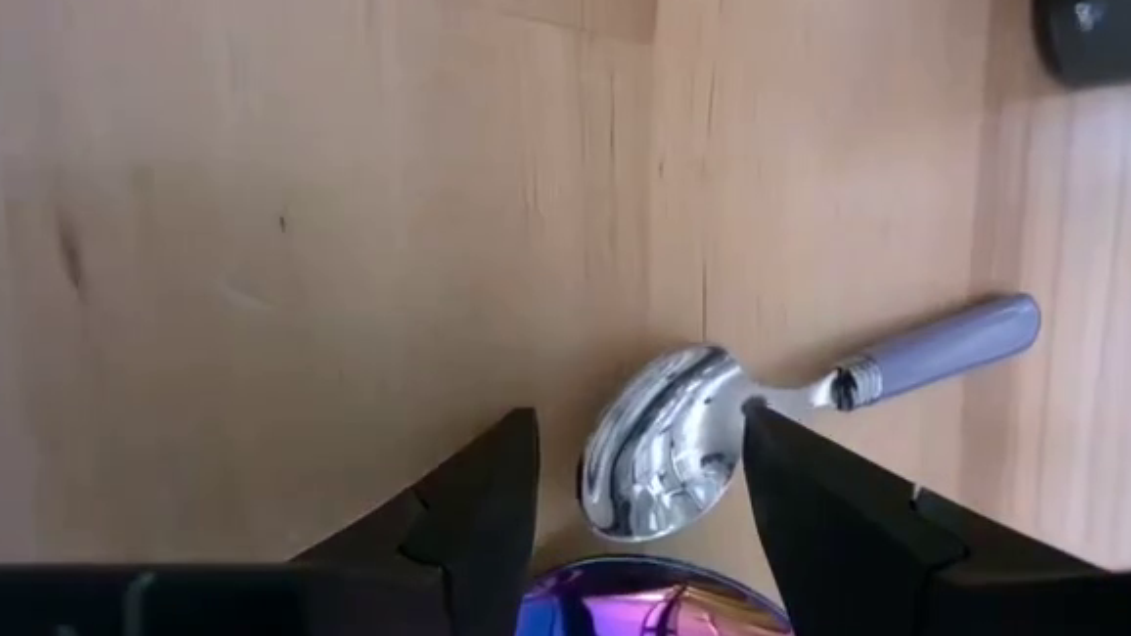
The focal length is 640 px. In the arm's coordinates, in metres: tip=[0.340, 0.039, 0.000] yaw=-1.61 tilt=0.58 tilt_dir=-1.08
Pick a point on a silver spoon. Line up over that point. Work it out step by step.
Silver spoon: at (658, 447)
Where the gripper would land: (637, 425)
Error right in the picture ~ 0.004 m
Error up in the picture ~ -0.005 m
Picture right, in the arm's axes = (cos(yaw), sin(yaw)) = (cos(-1.61), sin(-1.61)) = (-0.039, -0.999)
Picture up, in the arm's axes = (-sin(yaw), cos(yaw)) = (0.999, -0.039)
Move = error right * picture right + error up * picture up = 0.004 * (-0.039, -0.999) + (-0.005) * (0.999, -0.039) = (-0.005, -0.004) m
Target = tip + move = (0.340, 0.039) + (-0.005, -0.004) = (0.335, 0.035) m
Distance to move = sqrt((-0.005)**2 + (-0.004)**2) = 0.006 m
Lined up before the move (within 0.02 m)? 0.006 < 0.02, so yes
